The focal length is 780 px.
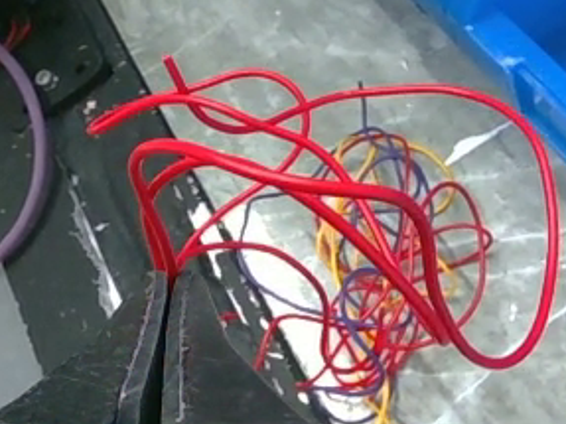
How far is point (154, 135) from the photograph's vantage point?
0.41 m

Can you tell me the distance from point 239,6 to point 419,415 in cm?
23.1

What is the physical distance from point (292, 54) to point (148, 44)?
89 millimetres

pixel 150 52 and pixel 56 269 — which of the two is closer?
pixel 56 269

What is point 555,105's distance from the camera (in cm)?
29.3

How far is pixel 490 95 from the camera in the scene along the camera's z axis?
33.8cm

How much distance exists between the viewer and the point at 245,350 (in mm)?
361

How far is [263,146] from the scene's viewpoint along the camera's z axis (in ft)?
1.28

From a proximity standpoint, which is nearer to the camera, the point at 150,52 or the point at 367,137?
the point at 367,137

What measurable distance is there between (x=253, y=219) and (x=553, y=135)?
0.14 metres

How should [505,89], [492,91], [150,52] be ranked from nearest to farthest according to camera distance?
[505,89] < [492,91] < [150,52]

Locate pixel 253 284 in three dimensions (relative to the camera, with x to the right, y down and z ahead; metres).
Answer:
(-0.015, 0.034, 0.369)

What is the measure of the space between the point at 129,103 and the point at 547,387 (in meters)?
0.24

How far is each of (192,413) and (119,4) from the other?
40.8 centimetres

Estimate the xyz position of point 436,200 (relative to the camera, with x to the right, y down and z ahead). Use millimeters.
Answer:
(67, -6, 353)

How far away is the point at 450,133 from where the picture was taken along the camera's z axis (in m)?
0.36

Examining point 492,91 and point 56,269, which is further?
point 56,269

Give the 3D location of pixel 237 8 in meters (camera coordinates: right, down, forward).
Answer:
(-0.025, -0.111, 0.421)

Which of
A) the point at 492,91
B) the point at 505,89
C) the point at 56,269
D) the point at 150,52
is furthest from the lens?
the point at 150,52

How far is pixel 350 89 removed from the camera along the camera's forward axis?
0.38 meters

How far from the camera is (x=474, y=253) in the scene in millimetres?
340

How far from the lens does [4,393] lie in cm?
39.3

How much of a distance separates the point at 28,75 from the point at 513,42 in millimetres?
275
